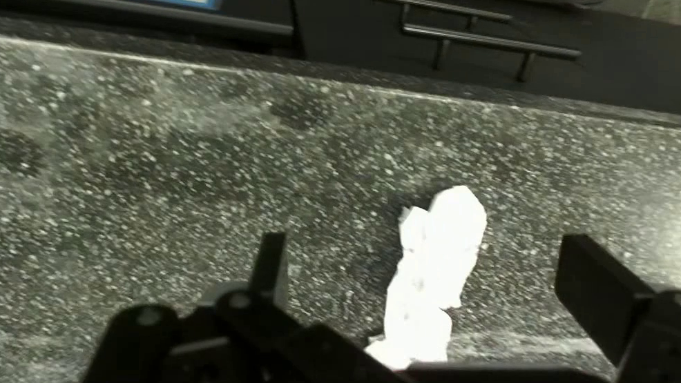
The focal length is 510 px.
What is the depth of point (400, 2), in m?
0.52
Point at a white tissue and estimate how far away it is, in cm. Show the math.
Pixel: (441, 230)
Edge pixels: (397, 268), (463, 287)
Apparent size = √((463 - 397)² + (287 - 268)²) = 69 px
Real size ≈ 4.6 cm
Depth = focal length · real size / apparent size = 510 · 4.6 / 69 = 34.0 cm
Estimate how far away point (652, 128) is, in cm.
34.7
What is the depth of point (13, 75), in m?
0.29
